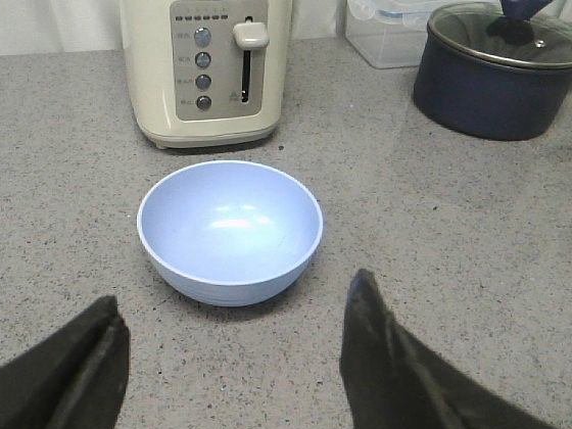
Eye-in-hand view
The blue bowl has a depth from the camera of 413 mm.
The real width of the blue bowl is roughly 126 mm.
